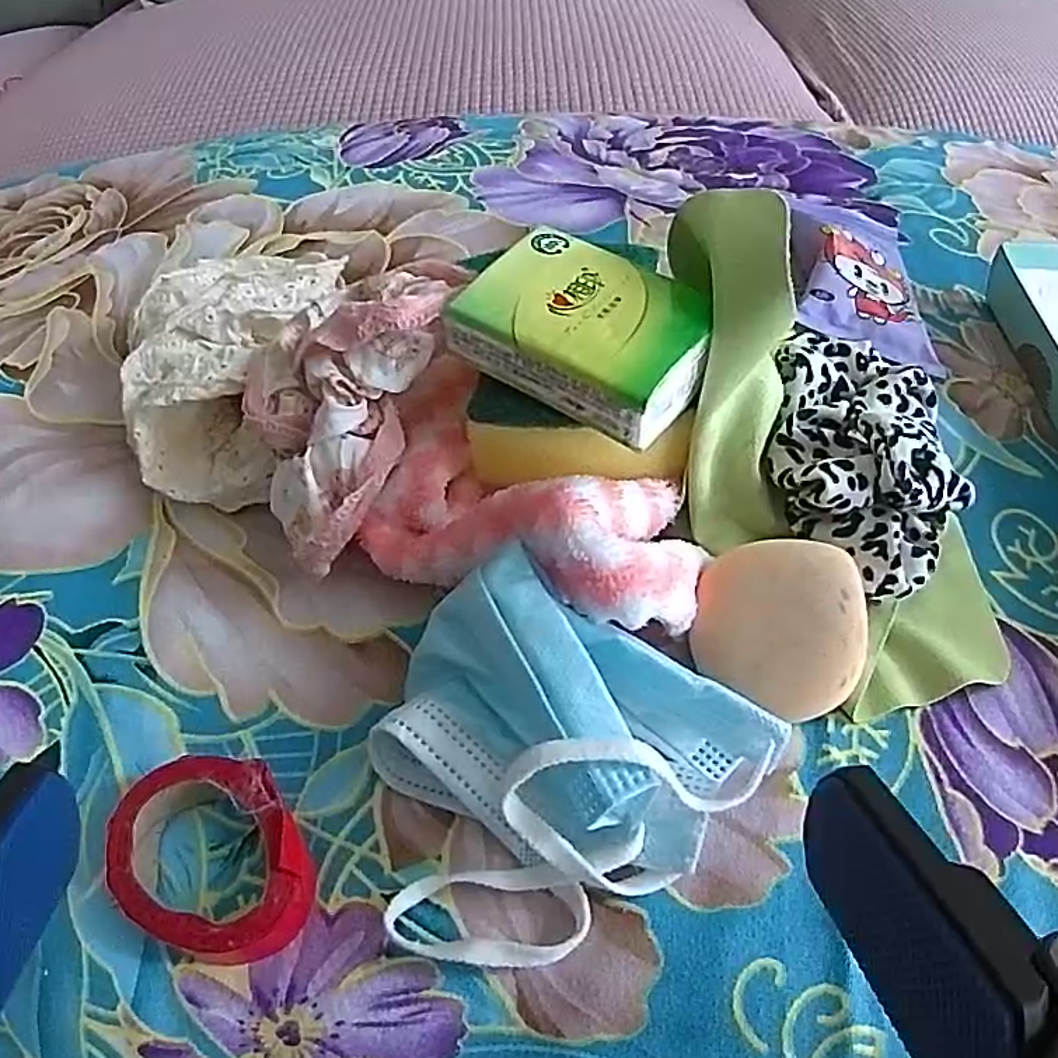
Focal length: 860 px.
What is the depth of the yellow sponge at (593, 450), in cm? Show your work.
True size: about 6.3 cm
Edges: (467, 428), (685, 466)
Apparent size = sqrt((685 - 467)^2 + (466 - 428)^2) = 221 px
Depth = focal length * true size / apparent size = 860 * 6.3 / 221 = 24.5 cm
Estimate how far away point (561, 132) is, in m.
0.43
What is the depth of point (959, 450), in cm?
25.9
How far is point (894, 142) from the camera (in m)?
0.40
